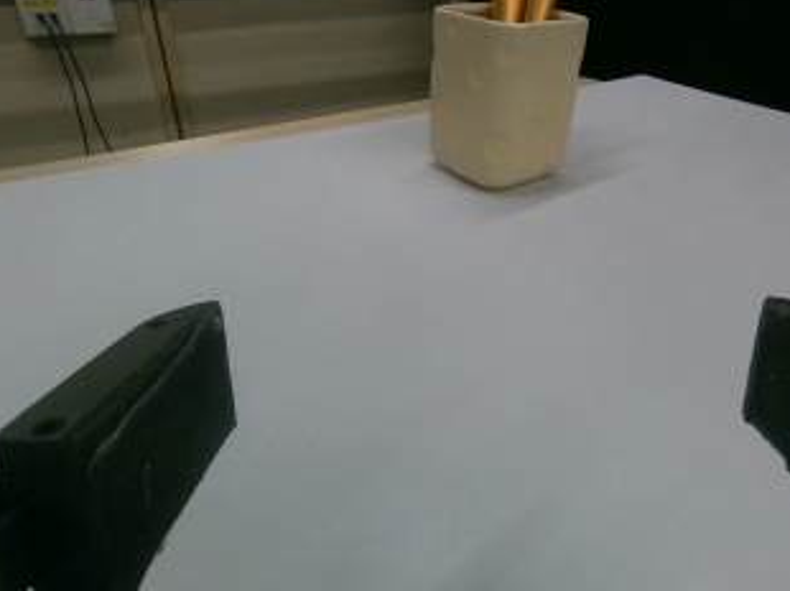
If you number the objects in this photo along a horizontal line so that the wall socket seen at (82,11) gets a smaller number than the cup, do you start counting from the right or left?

left

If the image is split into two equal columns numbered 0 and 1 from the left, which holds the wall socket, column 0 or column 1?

column 0

